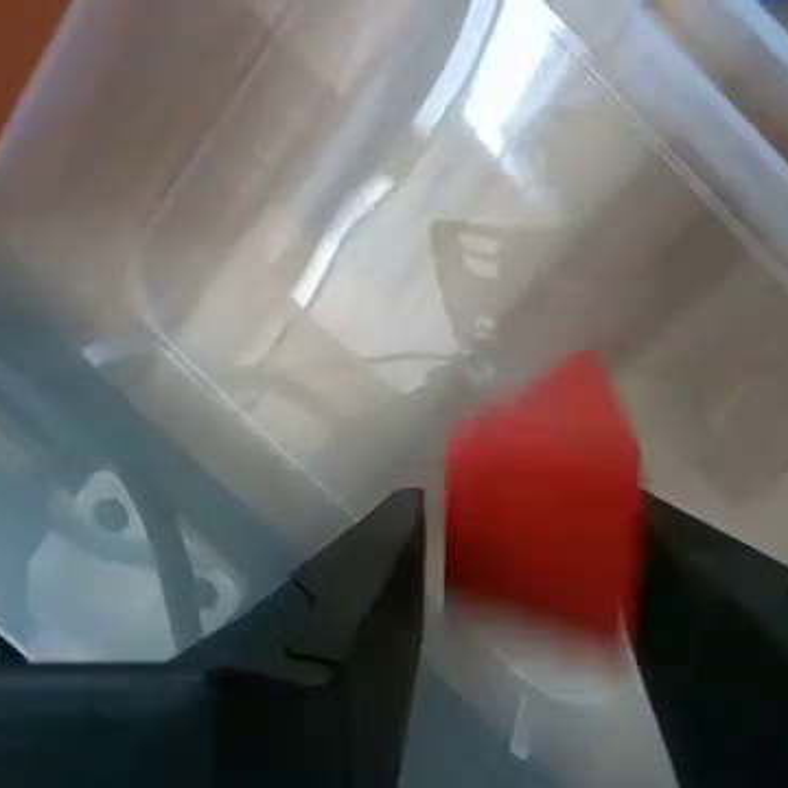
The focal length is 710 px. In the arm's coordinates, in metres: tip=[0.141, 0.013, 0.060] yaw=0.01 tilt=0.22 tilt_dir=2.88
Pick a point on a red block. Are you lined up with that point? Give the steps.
Red block: at (543, 502)
Going straight down, the gripper lands at: (516, 523)
Gap right in the image ≈ 0.005 m
Gap up in the image ≈ 0.011 m
Image right, in the arm's axes = (cos(yaw), sin(yaw)) = (cos(0.01), sin(0.01)) = (1.000, 0.010)
Image up, in the arm's axes = (-sin(yaw), cos(yaw)) = (-0.010, 1.000)
Move = gap right × image right + gap up × image up = 0.005 × (1.000, 0.010) + 0.011 × (-0.010, 1.000) = (0.005, 0.011) m
New position = tip + move = (0.141, 0.013) + (0.005, 0.011) = (0.146, 0.024) m
Length of the move = √(0.005² + 0.011²) = 0.012 m
Lined up (within 0.02 m)? 0.012 < 0.02, so yes
